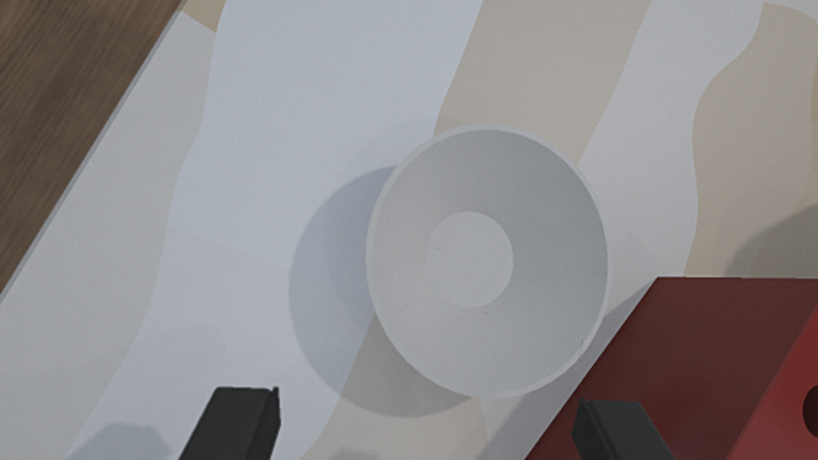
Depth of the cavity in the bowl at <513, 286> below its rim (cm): 2.0
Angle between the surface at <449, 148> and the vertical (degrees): 46
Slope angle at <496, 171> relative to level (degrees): 42
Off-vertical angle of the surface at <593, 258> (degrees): 46
